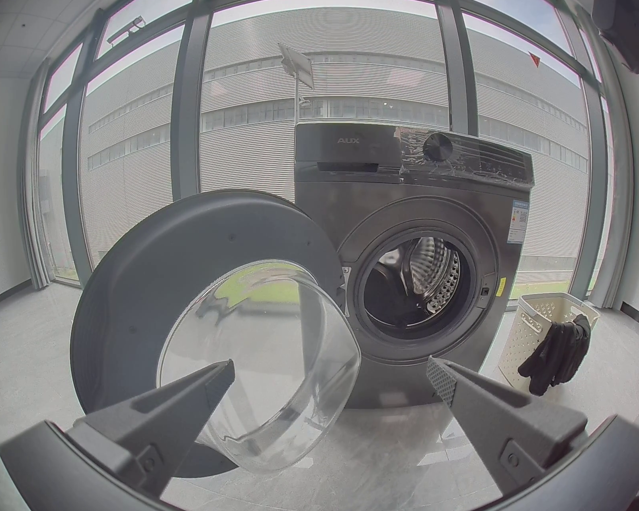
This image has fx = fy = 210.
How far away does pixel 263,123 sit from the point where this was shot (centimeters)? 98.8 cm
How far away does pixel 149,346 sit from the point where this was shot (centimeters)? 15.2 cm
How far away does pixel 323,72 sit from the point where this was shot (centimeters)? 87.3 cm
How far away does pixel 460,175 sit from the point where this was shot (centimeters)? 37.1 cm
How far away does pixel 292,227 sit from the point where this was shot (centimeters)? 28.1 cm
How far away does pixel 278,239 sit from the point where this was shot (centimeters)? 26.6 cm
